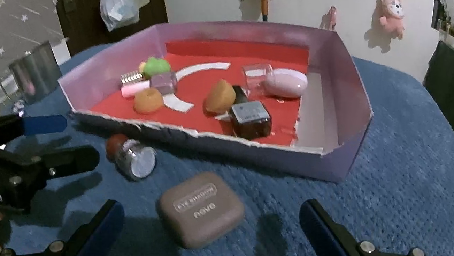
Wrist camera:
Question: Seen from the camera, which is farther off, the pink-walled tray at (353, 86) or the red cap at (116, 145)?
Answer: the red cap

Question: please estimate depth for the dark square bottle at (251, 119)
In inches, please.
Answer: The depth is 7.2 inches.

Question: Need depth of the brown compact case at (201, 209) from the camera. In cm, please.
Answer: Estimated at 13.0 centimeters.

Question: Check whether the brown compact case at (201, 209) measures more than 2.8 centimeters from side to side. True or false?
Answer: True

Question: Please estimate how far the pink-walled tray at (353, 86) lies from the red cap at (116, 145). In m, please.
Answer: 0.217 meters

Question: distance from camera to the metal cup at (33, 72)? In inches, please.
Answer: The depth is 12.6 inches.

